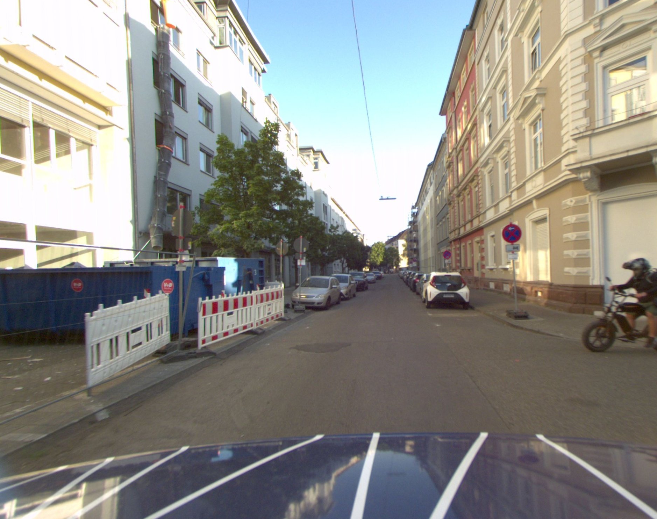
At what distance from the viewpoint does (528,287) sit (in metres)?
11.9

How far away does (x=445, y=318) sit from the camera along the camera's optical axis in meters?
10.7

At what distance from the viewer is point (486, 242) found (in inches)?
733

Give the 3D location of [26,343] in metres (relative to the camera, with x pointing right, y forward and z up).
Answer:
(-7.47, 9.26, -2.15)

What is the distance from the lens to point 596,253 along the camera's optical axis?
8203 mm

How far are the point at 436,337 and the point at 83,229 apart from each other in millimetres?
13852

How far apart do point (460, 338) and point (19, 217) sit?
14101 millimetres

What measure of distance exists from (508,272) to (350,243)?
102ft

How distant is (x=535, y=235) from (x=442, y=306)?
16.3 ft

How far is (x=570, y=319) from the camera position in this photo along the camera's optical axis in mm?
8450

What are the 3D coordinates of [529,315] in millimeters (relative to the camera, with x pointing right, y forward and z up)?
(6749, 9607, -1839)

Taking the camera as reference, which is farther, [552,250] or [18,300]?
[552,250]

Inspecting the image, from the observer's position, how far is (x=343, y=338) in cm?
812

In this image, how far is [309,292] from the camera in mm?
13909

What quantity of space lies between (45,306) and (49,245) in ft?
28.2

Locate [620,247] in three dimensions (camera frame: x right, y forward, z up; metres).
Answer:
(8.32, 7.88, 0.36)

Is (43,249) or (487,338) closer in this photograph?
(487,338)

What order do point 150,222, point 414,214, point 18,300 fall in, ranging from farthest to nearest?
point 414,214 > point 150,222 > point 18,300

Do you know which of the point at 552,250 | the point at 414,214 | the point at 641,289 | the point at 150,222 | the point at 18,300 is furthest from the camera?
the point at 414,214

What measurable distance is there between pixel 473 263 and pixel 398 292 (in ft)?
19.5

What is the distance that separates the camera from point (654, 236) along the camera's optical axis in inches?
287

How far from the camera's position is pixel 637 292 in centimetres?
487

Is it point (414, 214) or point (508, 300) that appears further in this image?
point (414, 214)
